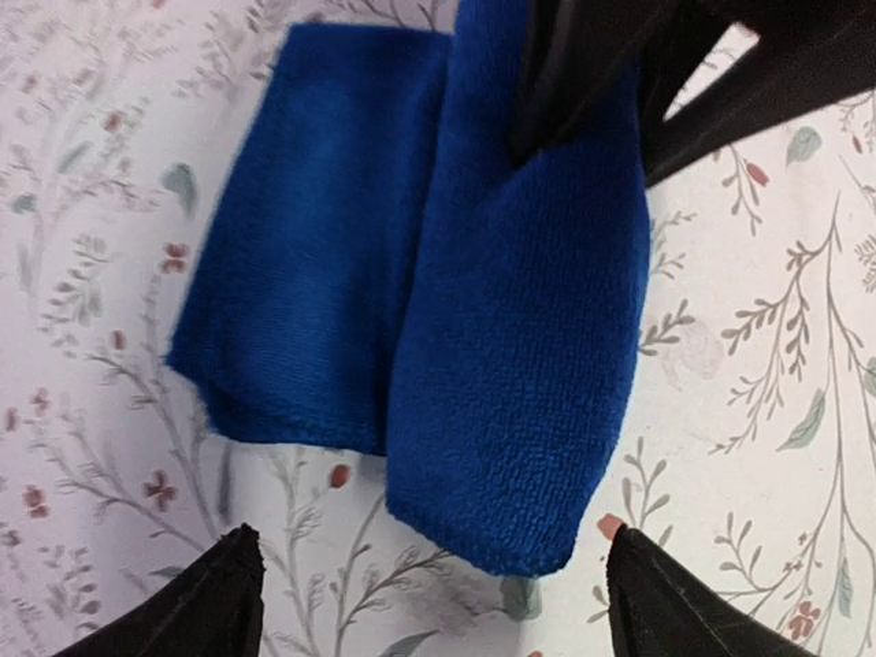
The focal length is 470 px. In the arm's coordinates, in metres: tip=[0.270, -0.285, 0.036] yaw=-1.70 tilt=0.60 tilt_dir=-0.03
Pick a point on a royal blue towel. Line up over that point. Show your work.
Royal blue towel: at (515, 356)
Where the gripper would land: (435, 558)
Offset right in the image ≈ 0.016 m
Offset up in the image ≈ 0.043 m
Image right, in the arm's axes = (cos(yaw), sin(yaw)) = (cos(-1.70), sin(-1.70)) = (-0.129, -0.992)
Image up, in the arm's axes = (-sin(yaw), cos(yaw)) = (0.992, -0.129)
Move = offset right × image right + offset up × image up = 0.016 × (-0.129, -0.992) + 0.043 × (0.992, -0.129) = (0.041, -0.021) m
New position = tip + move = (0.270, -0.285) + (0.041, -0.021) = (0.311, -0.306) m
Distance to move = √(0.041² + (-0.021)²) = 0.046 m
Lined up before moving (within 0.02 m)? 0.046 ≥ 0.02, so no
